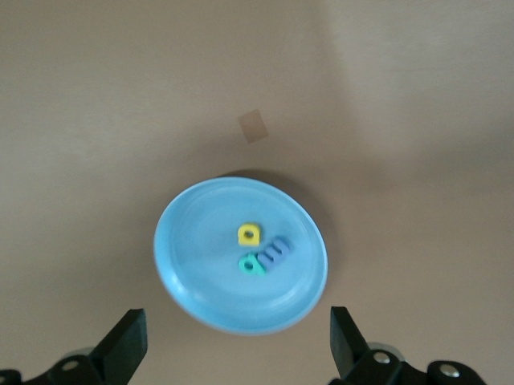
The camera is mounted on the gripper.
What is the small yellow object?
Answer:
It looks like a toy letter.
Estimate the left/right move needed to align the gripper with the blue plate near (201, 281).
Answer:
Left by 2.4 in
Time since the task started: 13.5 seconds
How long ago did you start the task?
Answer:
13.5 seconds
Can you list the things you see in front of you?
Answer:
A blue plate, three small letter-shaped pieces, a small tan square, and black gripper fingers
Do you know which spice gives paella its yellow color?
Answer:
Saffron
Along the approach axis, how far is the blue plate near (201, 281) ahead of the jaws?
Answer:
8.5 in
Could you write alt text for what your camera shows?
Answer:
A round blue plate holding colorful letter-shaped pieces sits on a beige surface, with black gripper fingers at the bottom.
